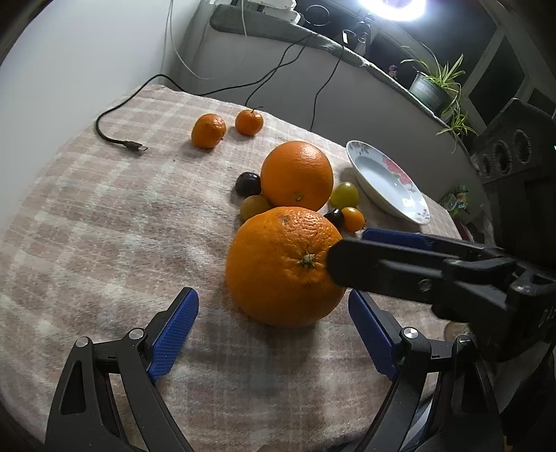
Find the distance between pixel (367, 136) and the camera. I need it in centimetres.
61.5
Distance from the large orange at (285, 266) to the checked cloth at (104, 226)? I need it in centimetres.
13.6
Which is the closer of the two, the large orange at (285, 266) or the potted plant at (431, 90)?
large orange
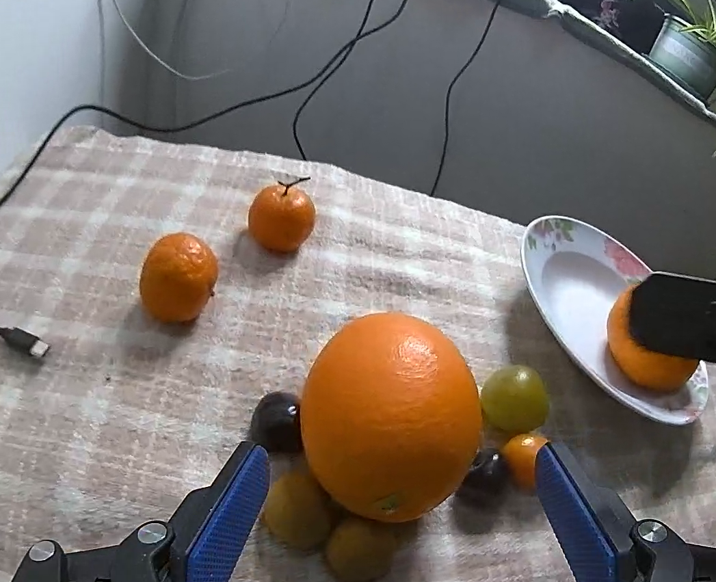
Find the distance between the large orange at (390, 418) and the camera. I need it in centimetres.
11.5
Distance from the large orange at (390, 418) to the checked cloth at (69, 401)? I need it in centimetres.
13.3
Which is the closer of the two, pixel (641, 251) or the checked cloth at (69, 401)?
checked cloth at (69, 401)
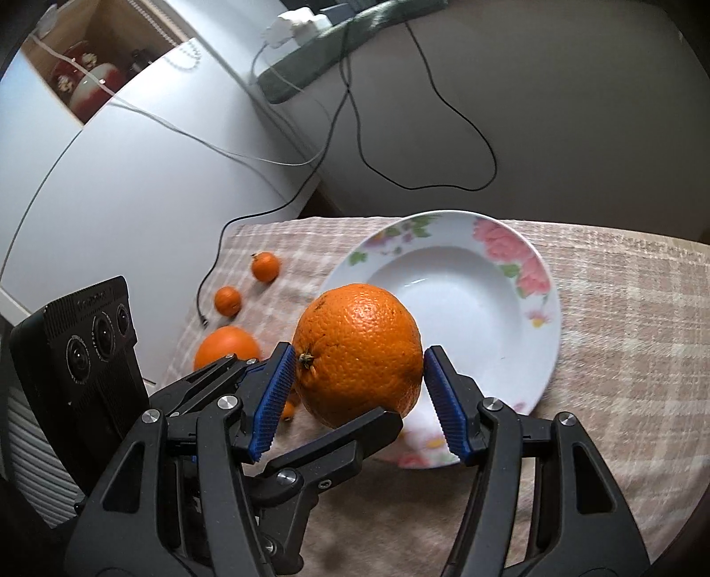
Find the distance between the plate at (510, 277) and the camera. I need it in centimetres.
15.6
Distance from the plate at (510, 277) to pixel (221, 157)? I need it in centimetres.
55.2
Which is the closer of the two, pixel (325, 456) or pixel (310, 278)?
pixel (325, 456)
